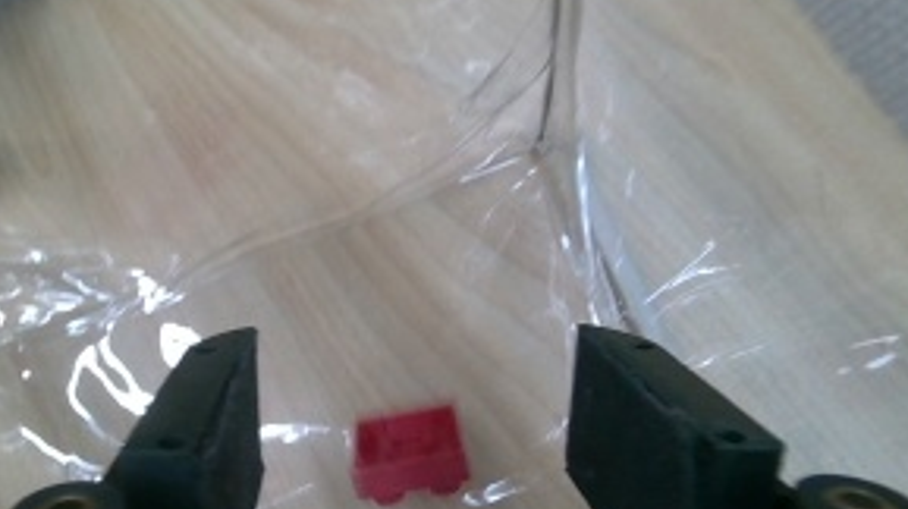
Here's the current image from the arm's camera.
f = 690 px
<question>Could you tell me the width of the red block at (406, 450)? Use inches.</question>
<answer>about 0.8 in</answer>
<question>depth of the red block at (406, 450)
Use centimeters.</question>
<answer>about 20.2 cm</answer>
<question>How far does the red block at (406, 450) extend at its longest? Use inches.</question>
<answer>about 1.2 in</answer>
